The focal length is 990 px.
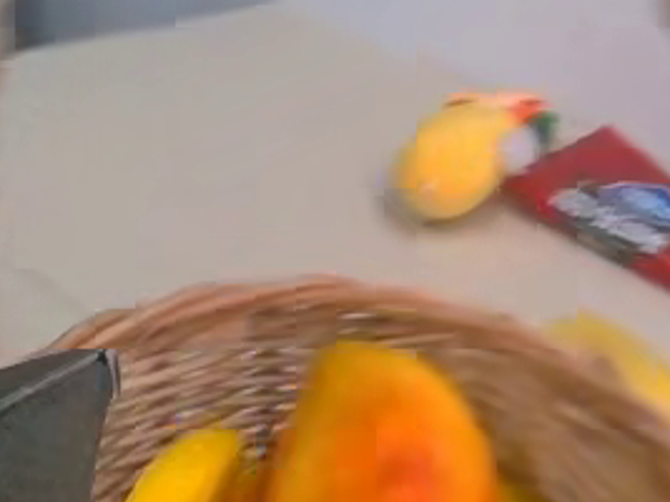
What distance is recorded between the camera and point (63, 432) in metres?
0.089

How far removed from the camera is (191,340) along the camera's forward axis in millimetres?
295

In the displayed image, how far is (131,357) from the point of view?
0.964 feet

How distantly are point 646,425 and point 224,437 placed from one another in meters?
0.122

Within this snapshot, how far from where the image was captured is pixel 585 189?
1.873 feet

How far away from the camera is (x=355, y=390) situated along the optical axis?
0.896 feet

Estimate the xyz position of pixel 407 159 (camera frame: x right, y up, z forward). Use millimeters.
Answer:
(42, 53, 574)

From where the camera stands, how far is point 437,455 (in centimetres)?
25.5

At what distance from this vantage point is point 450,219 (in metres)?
0.595

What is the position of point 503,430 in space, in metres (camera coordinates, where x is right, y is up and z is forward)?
(0.051, -0.055, 0.299)

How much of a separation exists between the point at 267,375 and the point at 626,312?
0.897 ft

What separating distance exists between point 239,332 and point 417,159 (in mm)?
289

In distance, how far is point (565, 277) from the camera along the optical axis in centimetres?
54.6

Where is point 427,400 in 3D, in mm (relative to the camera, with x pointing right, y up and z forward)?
(25, -41, 269)

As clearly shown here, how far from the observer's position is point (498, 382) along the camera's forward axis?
11.75 inches
